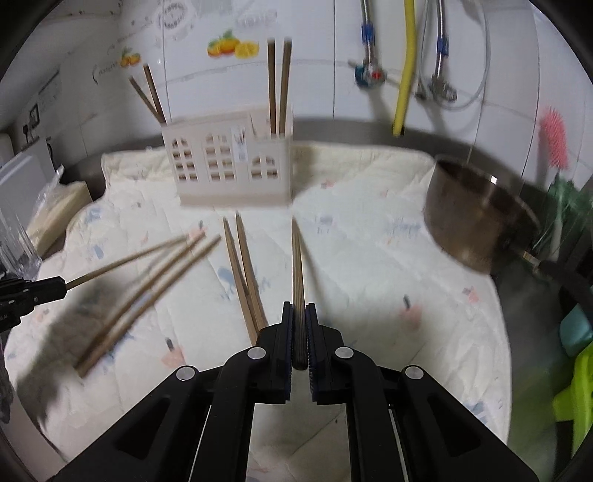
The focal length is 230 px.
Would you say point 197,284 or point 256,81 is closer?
point 197,284

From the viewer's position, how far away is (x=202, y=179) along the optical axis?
0.307 metres

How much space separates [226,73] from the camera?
0.312m

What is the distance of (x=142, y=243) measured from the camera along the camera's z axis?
0.905 feet

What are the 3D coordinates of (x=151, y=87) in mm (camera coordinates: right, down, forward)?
(-203, -231, 208)

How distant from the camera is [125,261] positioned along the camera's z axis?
0.812 feet

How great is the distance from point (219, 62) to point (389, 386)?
489 millimetres

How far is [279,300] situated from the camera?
8.21 inches

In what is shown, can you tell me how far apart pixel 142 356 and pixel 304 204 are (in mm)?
290

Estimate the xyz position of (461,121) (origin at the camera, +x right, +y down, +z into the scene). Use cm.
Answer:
(34.5, -27.3, 32.4)

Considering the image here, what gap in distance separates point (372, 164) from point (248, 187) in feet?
0.746

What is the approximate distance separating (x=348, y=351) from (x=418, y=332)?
136mm

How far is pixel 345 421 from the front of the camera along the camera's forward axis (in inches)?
4.92

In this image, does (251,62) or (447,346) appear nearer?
(447,346)

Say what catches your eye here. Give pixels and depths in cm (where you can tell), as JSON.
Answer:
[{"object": "yellow hose", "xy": [406, 67]}, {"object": "pink brush", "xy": [554, 137]}, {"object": "holder", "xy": [230, 167], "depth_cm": 29.2}, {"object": "metal bowl", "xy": [478, 215], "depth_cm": 18.4}]

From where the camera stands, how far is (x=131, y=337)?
0.168 meters

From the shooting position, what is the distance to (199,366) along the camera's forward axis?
0.511ft

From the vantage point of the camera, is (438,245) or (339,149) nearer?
(438,245)
